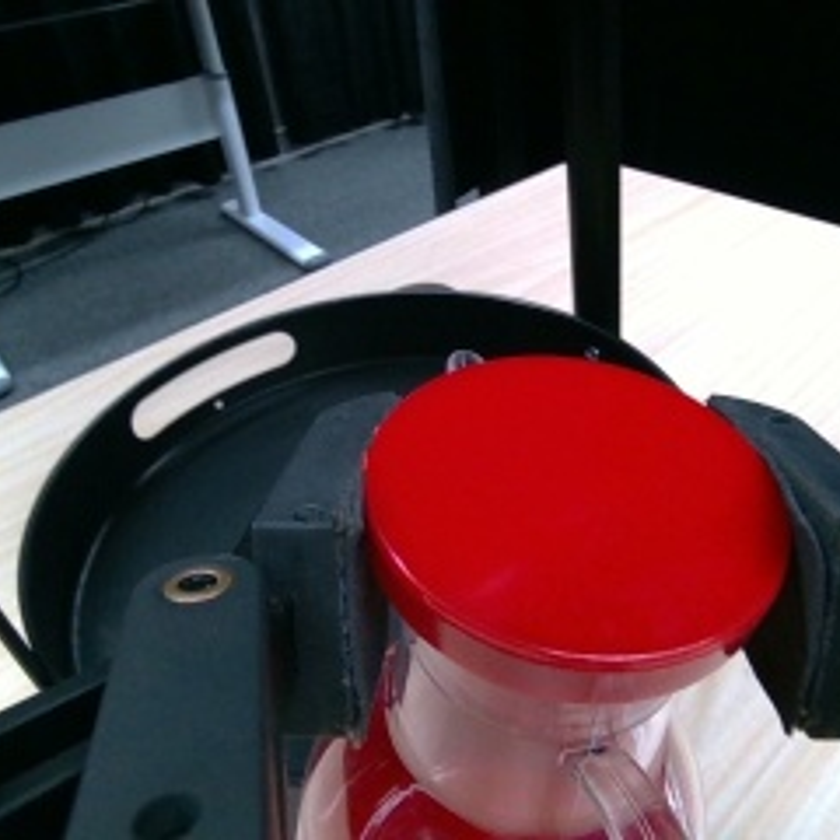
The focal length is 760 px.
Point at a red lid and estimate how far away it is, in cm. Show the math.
Position in the image: (582, 523)
Opposite edges: (369, 526), (789, 526)
Size in the image = 789 - 369 = 420 px
Actual size ≈ 4.4 cm
Depth = focal length * actual size / size in the image = 760 * 4.4 / 420 = 8.0 cm
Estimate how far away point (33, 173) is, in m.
1.671
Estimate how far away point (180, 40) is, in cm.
199.8
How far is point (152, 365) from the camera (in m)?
0.423
